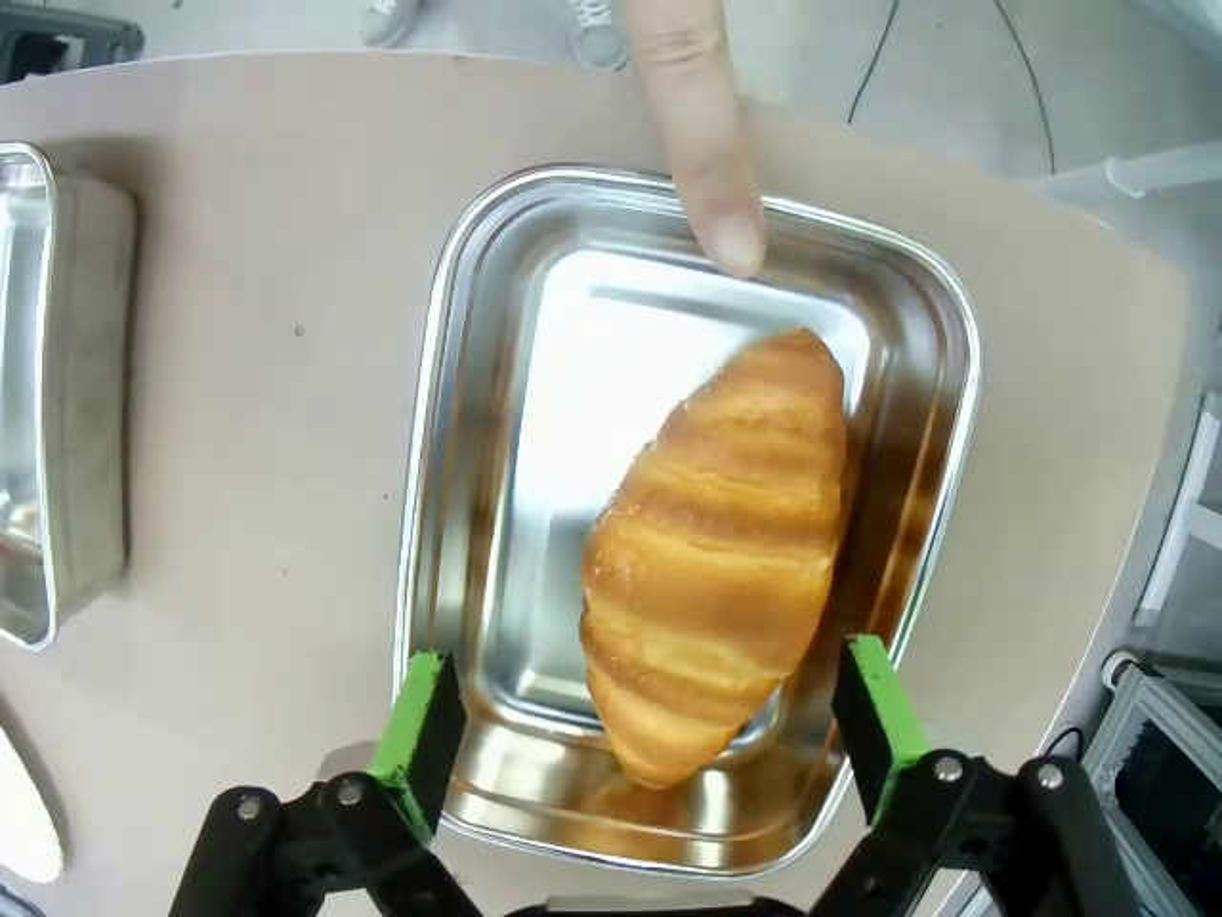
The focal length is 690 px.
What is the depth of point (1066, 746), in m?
1.166
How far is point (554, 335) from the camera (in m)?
0.202
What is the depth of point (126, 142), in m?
0.195
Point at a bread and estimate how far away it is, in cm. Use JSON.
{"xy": [711, 549], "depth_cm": 17.0}
